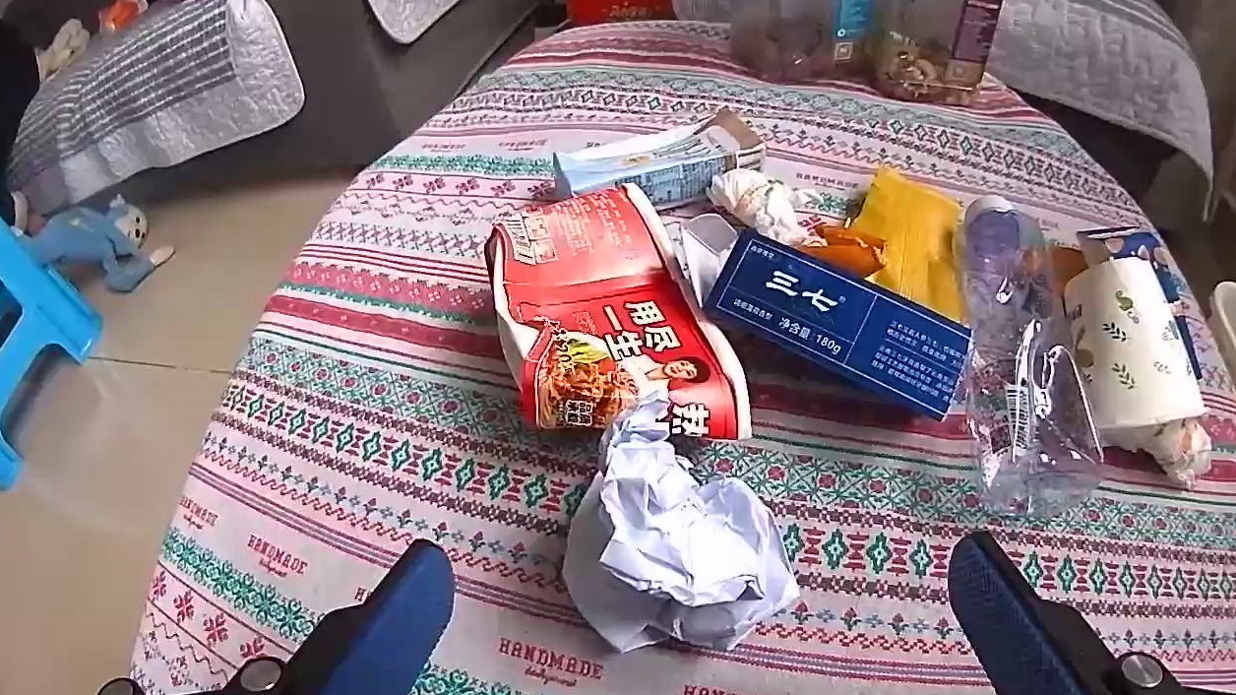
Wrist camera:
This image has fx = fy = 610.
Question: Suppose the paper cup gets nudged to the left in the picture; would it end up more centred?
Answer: yes

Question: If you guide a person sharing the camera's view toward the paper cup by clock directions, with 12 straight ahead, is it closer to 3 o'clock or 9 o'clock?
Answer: 3 o'clock

